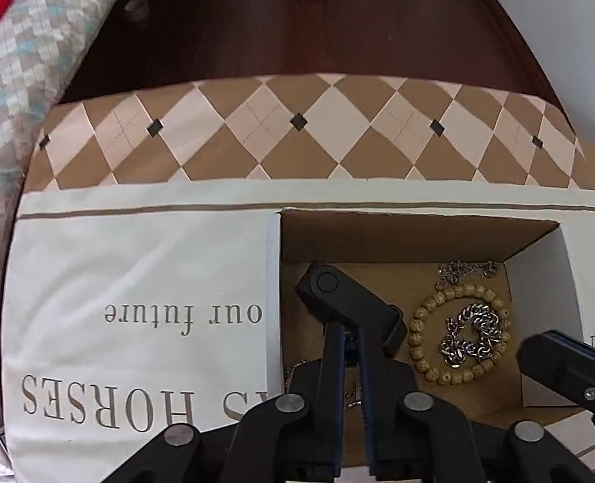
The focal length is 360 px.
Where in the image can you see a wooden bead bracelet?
(424,321)

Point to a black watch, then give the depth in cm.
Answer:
(345, 304), 17.6 cm

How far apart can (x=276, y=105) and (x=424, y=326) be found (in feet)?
0.692

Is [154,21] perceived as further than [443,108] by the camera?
Yes

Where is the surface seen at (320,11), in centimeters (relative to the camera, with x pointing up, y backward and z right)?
(77.9, -103.4, 5.4)

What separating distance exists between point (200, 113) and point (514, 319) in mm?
299

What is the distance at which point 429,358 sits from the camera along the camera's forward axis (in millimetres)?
216

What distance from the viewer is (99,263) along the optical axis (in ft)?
0.757

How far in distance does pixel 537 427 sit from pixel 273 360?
0.362 ft

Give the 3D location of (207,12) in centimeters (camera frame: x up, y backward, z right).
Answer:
(77.1, -101.3, -33.6)

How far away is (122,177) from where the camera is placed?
25.6cm

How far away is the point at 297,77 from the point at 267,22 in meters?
0.895

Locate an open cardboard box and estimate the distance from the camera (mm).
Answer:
(549, 286), 190 mm

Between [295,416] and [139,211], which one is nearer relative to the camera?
[295,416]

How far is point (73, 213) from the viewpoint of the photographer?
244 millimetres

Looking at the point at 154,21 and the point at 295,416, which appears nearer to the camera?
the point at 295,416

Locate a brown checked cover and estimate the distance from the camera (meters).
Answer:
(299, 135), 0.276 meters

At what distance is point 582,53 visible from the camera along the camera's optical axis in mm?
705

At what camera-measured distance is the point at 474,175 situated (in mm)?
273

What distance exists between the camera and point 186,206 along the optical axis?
0.819ft

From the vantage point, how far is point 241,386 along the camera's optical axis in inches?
8.19
